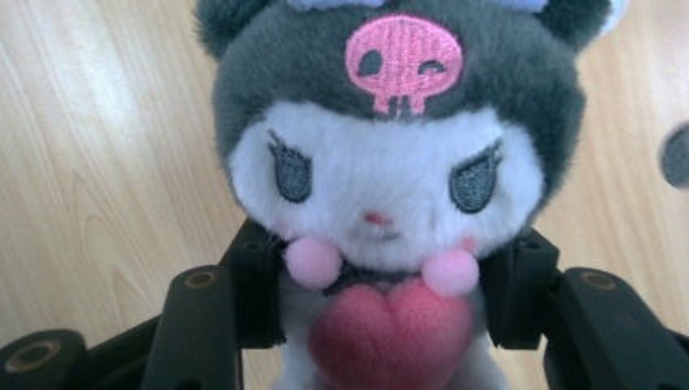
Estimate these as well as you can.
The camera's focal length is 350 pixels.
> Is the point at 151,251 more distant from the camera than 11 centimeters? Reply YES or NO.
YES.
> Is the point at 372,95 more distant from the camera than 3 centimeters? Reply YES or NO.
YES.
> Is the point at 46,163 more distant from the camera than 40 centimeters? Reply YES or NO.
NO.
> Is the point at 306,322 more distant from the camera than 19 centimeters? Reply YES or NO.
NO.
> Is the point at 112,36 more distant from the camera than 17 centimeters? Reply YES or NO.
YES.
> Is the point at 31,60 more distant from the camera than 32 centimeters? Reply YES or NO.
NO.
